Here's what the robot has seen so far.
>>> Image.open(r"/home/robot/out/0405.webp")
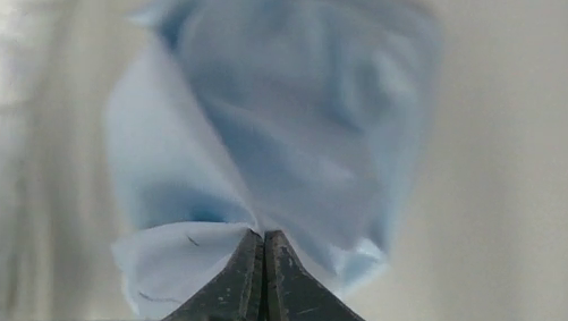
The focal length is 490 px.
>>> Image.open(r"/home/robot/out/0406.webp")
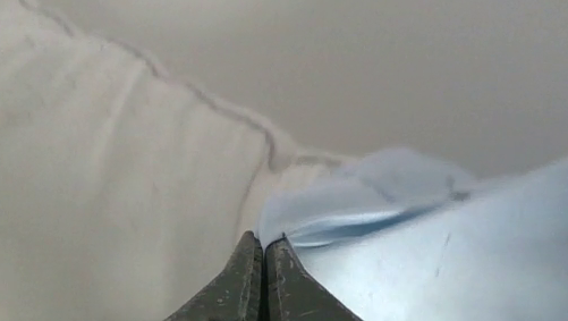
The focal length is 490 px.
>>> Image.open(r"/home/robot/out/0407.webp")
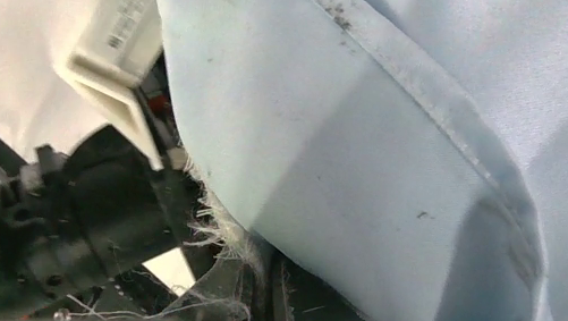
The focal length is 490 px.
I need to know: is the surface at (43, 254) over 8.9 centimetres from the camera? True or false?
True

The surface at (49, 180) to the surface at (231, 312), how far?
14.0 centimetres

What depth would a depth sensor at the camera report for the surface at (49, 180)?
19.1 centimetres

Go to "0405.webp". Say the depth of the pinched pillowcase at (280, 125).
42.1 centimetres

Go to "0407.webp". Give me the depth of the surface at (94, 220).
19.0 centimetres

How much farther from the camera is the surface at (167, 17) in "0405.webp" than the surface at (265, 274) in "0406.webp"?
34.5 centimetres

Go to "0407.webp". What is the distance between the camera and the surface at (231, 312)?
8.3 centimetres

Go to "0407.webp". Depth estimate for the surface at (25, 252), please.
17.9 centimetres

